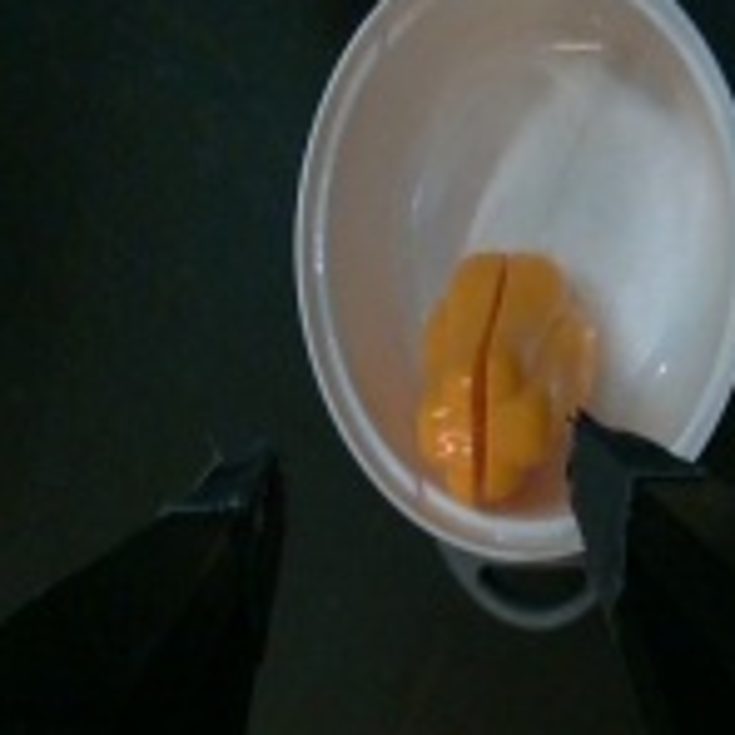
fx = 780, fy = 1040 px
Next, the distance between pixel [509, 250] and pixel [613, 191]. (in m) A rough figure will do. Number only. 0.04
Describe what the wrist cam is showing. An orange, lobed object with a dark groove down its middle sits inside a white oval container with a grey handle, with the dark gripper fingers in the foreground.
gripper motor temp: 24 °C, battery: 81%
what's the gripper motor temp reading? 24 °C
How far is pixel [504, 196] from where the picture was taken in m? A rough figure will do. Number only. 0.25
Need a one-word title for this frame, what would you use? Container
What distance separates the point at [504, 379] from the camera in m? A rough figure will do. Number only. 0.20
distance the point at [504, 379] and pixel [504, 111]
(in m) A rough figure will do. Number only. 0.08
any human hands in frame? No, none visible.
